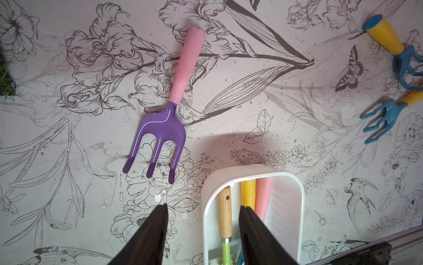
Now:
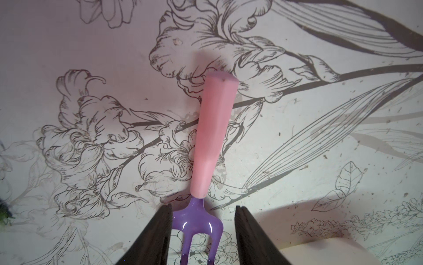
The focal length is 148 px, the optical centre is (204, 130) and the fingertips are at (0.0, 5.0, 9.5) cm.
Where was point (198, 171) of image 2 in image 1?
[176, 84]
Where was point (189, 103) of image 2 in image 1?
[177, 45]
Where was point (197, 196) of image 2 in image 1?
[173, 101]
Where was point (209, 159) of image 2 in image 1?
[184, 78]
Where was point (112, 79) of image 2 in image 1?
[133, 16]
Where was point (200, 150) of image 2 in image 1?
[179, 71]
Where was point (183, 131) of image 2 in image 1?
[170, 62]
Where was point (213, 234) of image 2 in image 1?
[178, 143]
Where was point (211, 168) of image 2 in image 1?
[185, 85]
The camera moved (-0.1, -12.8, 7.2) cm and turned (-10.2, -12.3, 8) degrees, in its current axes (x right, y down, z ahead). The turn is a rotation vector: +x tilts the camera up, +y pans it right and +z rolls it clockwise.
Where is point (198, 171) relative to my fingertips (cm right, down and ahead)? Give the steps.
Same point in image 1: (176, 84)
Lens distortion: small
Corrected for the turn = (176, 84) rotated by (10.2, 12.3, -8) degrees = (199, 57)
Parallax in y = 57 - 171 = -114 px
Pixels from centre = 57 - 130 = -73 px
Depth = (focal length * move down - pixels from centre * move ahead) / parallax = (148 * (-12.8) - (-73) * 7.2) / (-114) = (-1894.4 - (-525.6)) / (-114) = -1368.8 / (-114) = 12.0 cm
Right of the camera ≈ -0.5 cm
Down from the camera ≈ 3.1 cm
From the fingertips = (right, down, depth) - fingertips = (-0.5, 3.1, 12.0) - (0.0, 5.0, 9.5) = (-0.5, -1.9, 2.5) cm
Between the fingers? no
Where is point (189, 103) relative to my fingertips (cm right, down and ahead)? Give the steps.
Same point in image 1: (177, 45)
Lens distortion: small, but non-square pixels can throw off triangulation
Depth by eye ≈ 12.7 cm
Right of the camera ≈ -1.3 cm
Down from the camera ≈ -2.1 cm
From the fingertips = (right, down, depth) - fingertips = (-1.3, -2.1, 12.7) - (0.0, 5.0, 9.5) = (-1.3, -7.1, 3.2) cm
Between the fingers? no
